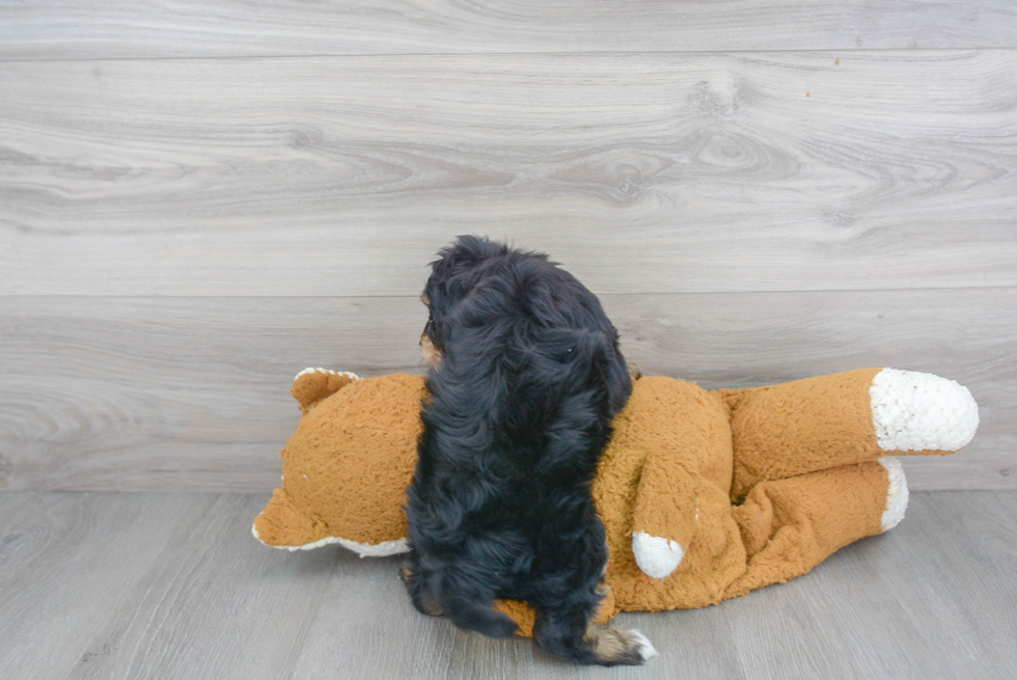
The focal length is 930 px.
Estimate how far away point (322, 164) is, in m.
0.84
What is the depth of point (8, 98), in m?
0.85
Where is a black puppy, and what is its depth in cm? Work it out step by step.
Pixel: (515, 451)
Endpoints: (502, 245), (540, 644)
Apparent size = √((540 - 502)² + (644 - 245)²) = 401 px
Actual size ≈ 28.2 cm
Distance from the camera = focal length · actual size / apparent size = 930 · 28.2 / 401 = 65.4 cm
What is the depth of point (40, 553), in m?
0.85
